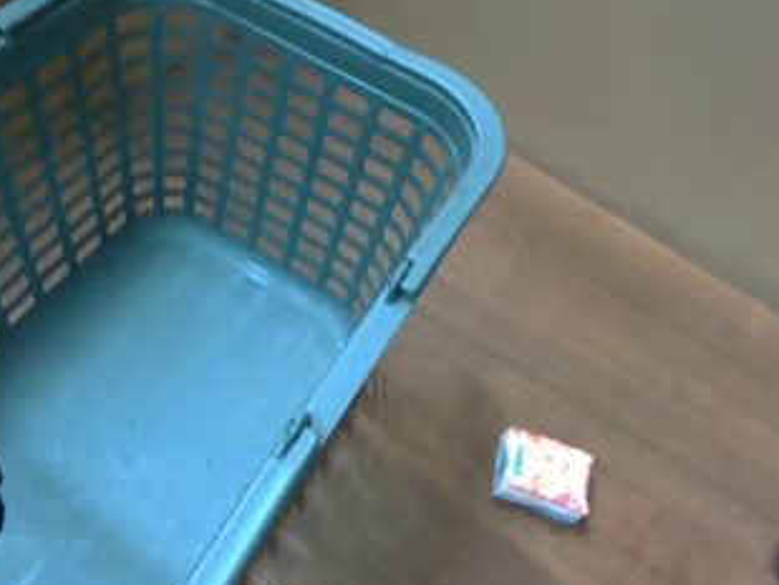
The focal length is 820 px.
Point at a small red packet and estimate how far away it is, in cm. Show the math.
Pixel: (543, 467)
Endpoints: (497, 459), (585, 489)
Size in the image = sqrt((585 - 497)^2 + (489 - 459)^2) = 93 px
Physical size: about 7.1 cm
Distance = focal length * physical size / size in the image = 820 * 7.1 / 93 = 62.6 cm
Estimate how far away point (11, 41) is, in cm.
48.4
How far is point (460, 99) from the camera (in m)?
0.52
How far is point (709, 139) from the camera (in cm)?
78.7
